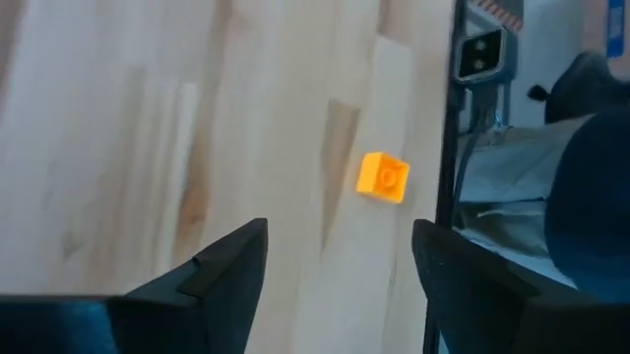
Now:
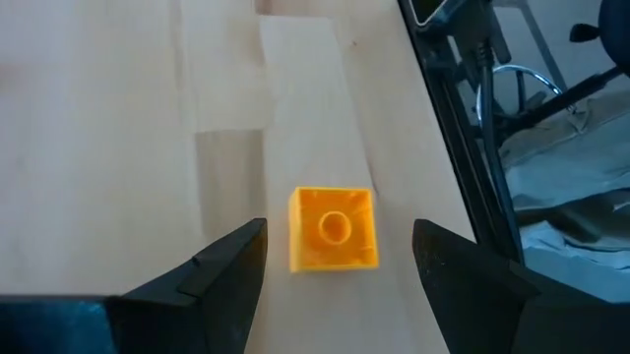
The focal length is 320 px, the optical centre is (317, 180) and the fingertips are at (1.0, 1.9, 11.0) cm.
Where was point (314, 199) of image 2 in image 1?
[384, 160]
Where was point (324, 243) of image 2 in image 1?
[381, 182]
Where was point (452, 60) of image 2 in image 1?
[463, 103]
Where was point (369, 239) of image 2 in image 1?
[400, 188]
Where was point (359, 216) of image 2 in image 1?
[399, 175]
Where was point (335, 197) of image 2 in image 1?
[393, 162]
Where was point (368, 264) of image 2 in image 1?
[397, 199]
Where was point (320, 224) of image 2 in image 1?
[382, 173]
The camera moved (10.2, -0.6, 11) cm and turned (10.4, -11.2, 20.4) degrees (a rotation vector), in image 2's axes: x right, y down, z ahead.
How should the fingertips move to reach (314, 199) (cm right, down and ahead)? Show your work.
Same point in image 1: (384, 160)
Lens distortion: small
Corrected for the turn = (384, 160) rotated by (-10.4, 11.2, -20.4) degrees = (450, 183)
Shift in x = 450 - 314 = 136 px
Pixels from centre = 450 - 317 = 133 px
Depth = (focal length * move right - pixels from centre * move ahead) / shift = (320 * 10.2 - 133 * 11) / 136 = (3264 - 1463) / 136 = 1801 / 136 = 13.2 cm
Right of the camera = (x - centre x) * depth / focal length = (314 - 317) * 13.2 / 320 = -0.1 cm
Down from the camera = (y - centre y) * depth / focal length = (199 - 180) * 13.2 / 320 = 0.8 cm
From the fingertips = (right, down, depth) - fingertips = (-0.1, 0.8, 13.2) - (1.0, 1.9, 11.0) = (-1.1, -1.1, 2.2) cm
Between the fingers? no
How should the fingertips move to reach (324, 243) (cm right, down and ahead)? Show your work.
Same point in image 1: (381, 182)
Lens distortion: small
Corrected for the turn = (381, 182) rotated by (-10.4, 11.2, -20.4) degrees = (457, 206)
Shift in x = 457 - 324 = 133 px
Pixels from centre = 457 - 317 = 140 px
Depth = (focal length * move right - pixels from centre * move ahead) / shift = (320 * 10.2 - 140 * 11) / 133 = (3264 - 1540) / 133 = 1724 / 133 = 13.0 cm
Right of the camera = (x - centre x) * depth / focal length = (324 - 317) * 13.0 / 320 = 0.3 cm
Down from the camera = (y - centre y) * depth / focal length = (243 - 180) * 13.0 / 320 = 2.6 cm
From the fingertips = (right, down, depth) - fingertips = (0.3, 2.6, 13.0) - (1.0, 1.9, 11.0) = (-0.7, 0.7, 2.0) cm
Between the fingers? no
